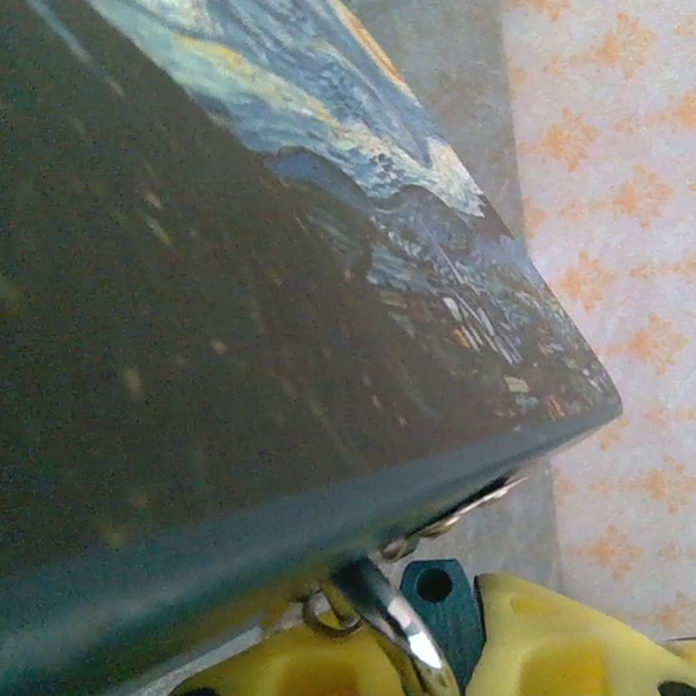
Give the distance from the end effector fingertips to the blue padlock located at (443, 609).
It's 1.7cm.
